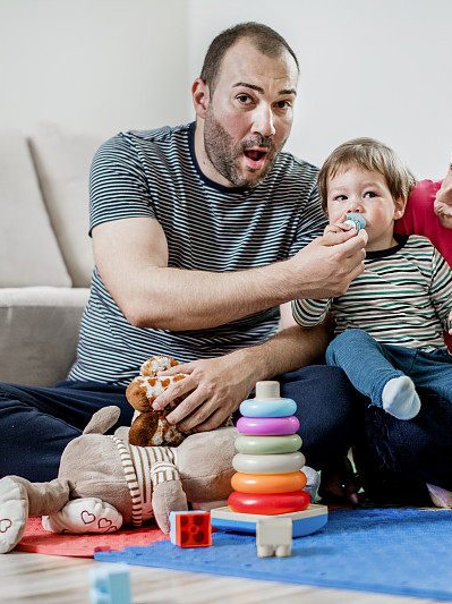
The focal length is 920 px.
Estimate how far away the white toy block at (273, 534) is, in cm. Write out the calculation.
Opposite edges: (275, 516), (274, 556)
Actual size ≈ 5.2 cm
Size in pixels = √((275 − 274)² + (556 − 516)²) = 40 px
Depth = focal length × actual size / size in pixels = 920 × 5.2 / 40 = 119.6 cm
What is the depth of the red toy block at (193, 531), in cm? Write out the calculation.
Opposite edges: (169, 529), (212, 529)
Actual size ≈ 5.9 cm
Size in pixels = 212 − 169 = 43 px
Depth = focal length × actual size / size in pixels = 920 × 5.9 / 43 = 126.2 cm
